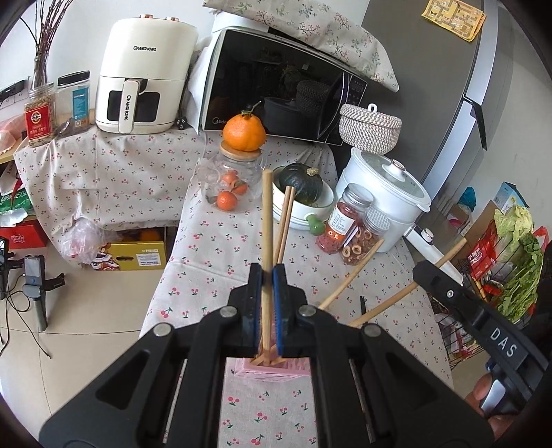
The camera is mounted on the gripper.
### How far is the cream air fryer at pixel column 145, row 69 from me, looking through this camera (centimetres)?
31.3 cm.

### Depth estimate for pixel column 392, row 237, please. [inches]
16.5 in.

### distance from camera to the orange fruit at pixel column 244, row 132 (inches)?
13.9 in.

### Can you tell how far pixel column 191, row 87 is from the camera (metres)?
0.428 m.

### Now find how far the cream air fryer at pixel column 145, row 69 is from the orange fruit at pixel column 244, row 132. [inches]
10.9 in.

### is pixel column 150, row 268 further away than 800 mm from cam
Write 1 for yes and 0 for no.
0

